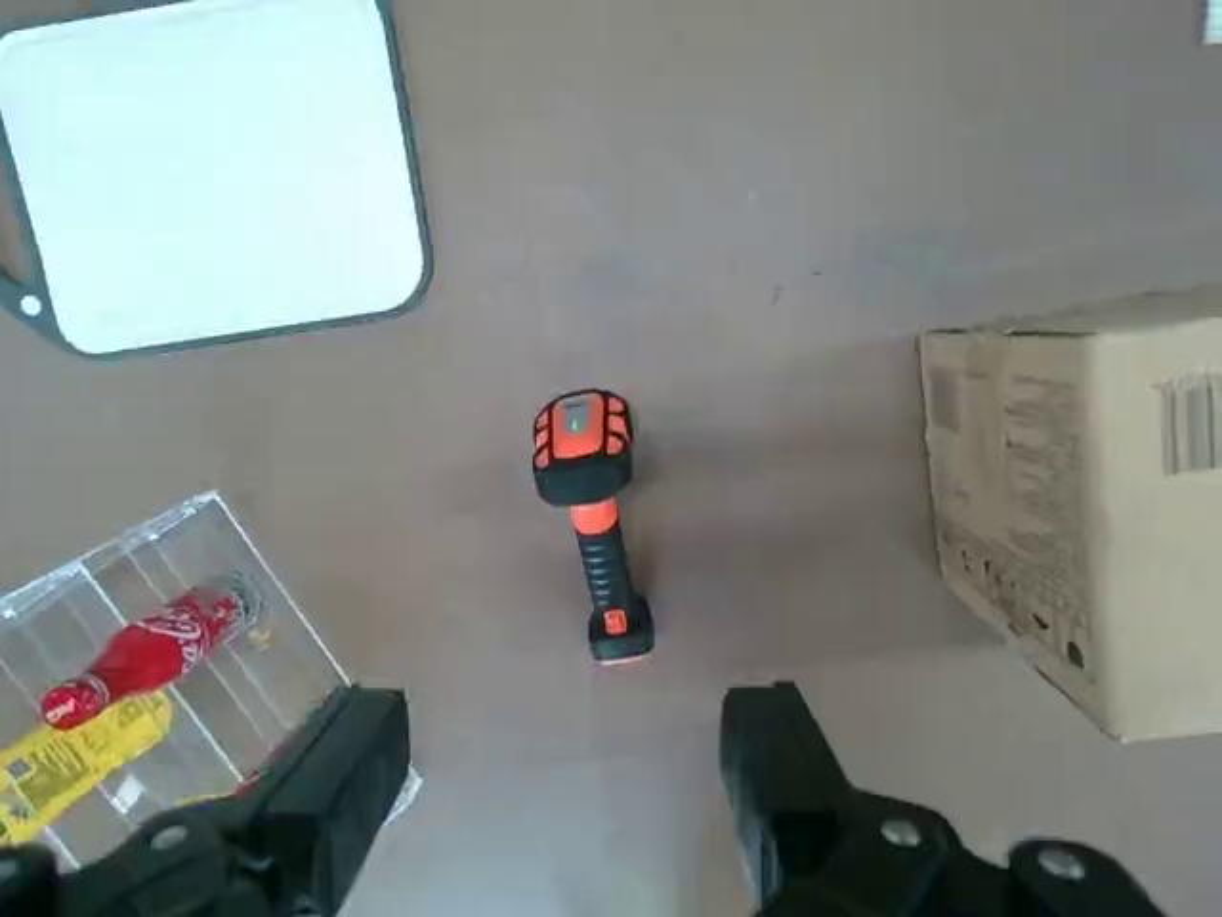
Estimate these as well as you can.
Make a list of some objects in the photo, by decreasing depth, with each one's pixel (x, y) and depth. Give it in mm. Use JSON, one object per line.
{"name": "clear plastic tray", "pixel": [214, 728], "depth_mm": 632}
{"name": "white cutting board", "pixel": [193, 170], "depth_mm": 560}
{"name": "orange and black scanner", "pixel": [583, 438], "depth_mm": 514}
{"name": "red soda bottle", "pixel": [157, 650], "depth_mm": 499}
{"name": "yellow packet", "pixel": [48, 770], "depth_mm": 455}
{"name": "cardboard box", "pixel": [1075, 455], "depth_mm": 353}

